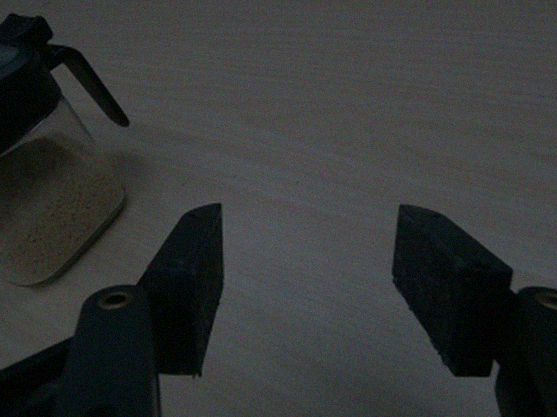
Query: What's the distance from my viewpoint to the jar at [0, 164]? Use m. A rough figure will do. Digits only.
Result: 0.14
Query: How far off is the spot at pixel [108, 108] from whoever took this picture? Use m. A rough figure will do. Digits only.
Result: 0.21
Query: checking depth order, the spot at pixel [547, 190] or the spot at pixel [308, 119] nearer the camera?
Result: spot at pixel [547, 190]
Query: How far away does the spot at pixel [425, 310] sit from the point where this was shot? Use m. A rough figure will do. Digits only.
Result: 0.09
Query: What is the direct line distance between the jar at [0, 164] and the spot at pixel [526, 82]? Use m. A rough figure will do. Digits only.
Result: 0.27
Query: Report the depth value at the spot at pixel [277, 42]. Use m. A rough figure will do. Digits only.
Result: 0.30
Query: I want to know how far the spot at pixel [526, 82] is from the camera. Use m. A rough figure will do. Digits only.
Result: 0.22
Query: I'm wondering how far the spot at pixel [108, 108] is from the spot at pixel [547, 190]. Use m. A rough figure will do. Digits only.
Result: 0.23
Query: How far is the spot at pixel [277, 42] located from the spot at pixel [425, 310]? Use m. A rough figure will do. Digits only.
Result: 0.27
